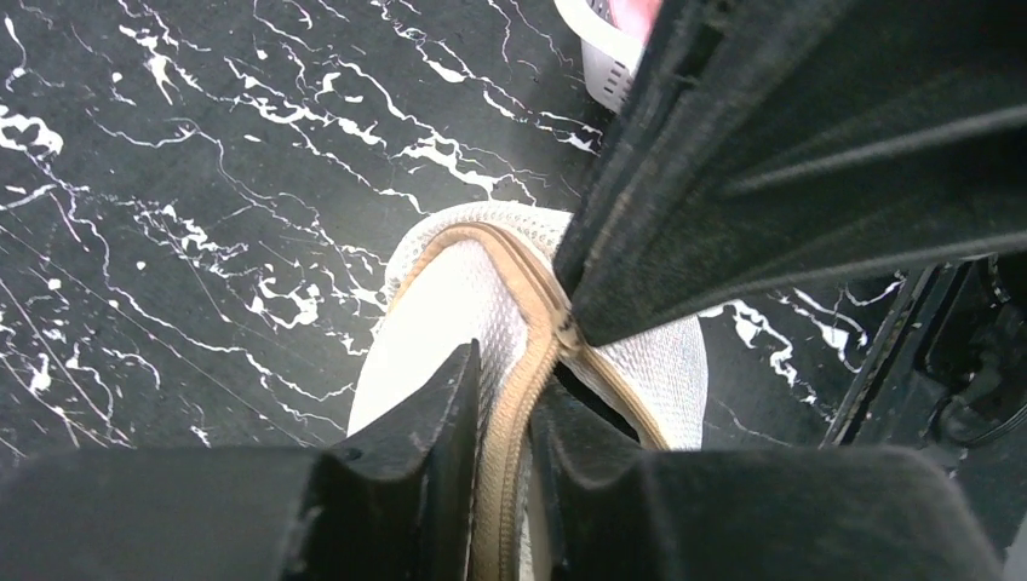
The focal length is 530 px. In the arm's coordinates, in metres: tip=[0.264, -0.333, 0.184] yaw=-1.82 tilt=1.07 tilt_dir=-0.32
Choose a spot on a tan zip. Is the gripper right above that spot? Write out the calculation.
Tan zip: pixel (529, 281)
Going straight down, the gripper lands at: (468, 380)
Offset right in the picture ≈ 0.005 m
Offset up in the picture ≈ 0.017 m
Picture right, in the arm's axes = (cos(yaw), sin(yaw)) = (cos(-1.82), sin(-1.82)) = (-0.247, -0.969)
Picture up, in the arm's axes = (-sin(yaw), cos(yaw)) = (0.969, -0.247)
Move = offset right × picture right + offset up × picture up = 0.005 × (-0.247, -0.969) + 0.017 × (0.969, -0.247) = (0.015, -0.009) m
Target = tip + move = (0.264, -0.333) + (0.015, -0.009) = (0.279, -0.342) m
Length of the move = √(0.015² + (-0.009)²) = 0.017 m
Lined up (within 0.02 m)? 0.017 < 0.02, so yes
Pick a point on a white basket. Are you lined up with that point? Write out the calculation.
White basket: pixel (610, 51)
Going straight down, the gripper lands at: (468, 380)
Offset right in the picture ≈ 0.061 m
Offset up in the picture ≈ 0.151 m
Picture right, in the arm's axes = (cos(yaw), sin(yaw)) = (cos(-1.82), sin(-1.82)) = (-0.247, -0.969)
Picture up, in the arm's axes = (-sin(yaw), cos(yaw)) = (0.969, -0.247)
Move = offset right × picture right + offset up × picture up = 0.061 × (-0.247, -0.969) + 0.151 × (0.969, -0.247) = (0.131, -0.096) m
Target = tip + move = (0.264, -0.333) + (0.131, -0.096) = (0.395, -0.429) m
Length of the move = √(0.131² + (-0.096)²) = 0.162 m
Lined up (within 0.02 m)? 0.162 ≥ 0.02, so no
